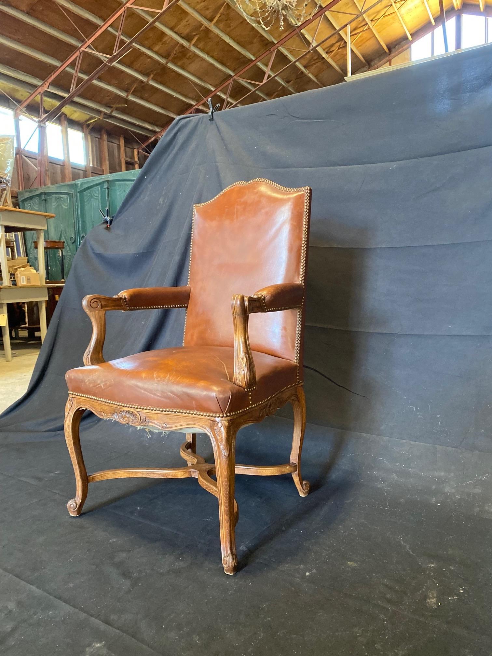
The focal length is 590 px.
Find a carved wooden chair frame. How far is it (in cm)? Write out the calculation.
Pixel: (195, 420)
Edge pixels: (77, 515), (310, 190)
Size in pixels = √((310 - 77)² + (515 - 190)²) = 400 px
Real size ≈ 113.5 cm
Distance = focal length · real size / size in pixels = 590 · 113.5 / 400 = 167.4 cm
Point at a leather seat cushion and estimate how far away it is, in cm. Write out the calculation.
Pixel: (183, 380)
Edge pixels: (67, 382), (295, 380)
Size in pixels = √((295 - 67)² + (382 - 380)²) = 228 px
Real size ≈ 63.0 cm
Distance = focal length · real size / size in pixels = 590 · 63.0 / 228 = 163.0 cm
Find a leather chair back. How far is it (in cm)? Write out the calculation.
Pixel: (247, 264)
Edge pixels: (233, 344), (262, 179)
Size in pixels = √((262 - 233)² + (344 - 179)²) = 168 px
Real size ≈ 57.1 cm
Distance = focal length · real size / size in pixels = 590 · 57.1 / 168 = 200.5 cm
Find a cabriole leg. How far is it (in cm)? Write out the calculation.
Pixel: (226, 489)
Edge pixels: (222, 421), (230, 573)
Size in pixels = √((230 - 222)² + (573 - 421)²) = 152 px
Real size ≈ 39.6 cm
Distance = focal length · real size / size in pixels = 590 · 39.6 / 152 = 153.7 cm
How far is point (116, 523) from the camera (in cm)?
179.0
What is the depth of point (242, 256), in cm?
201.6
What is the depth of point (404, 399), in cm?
209.6
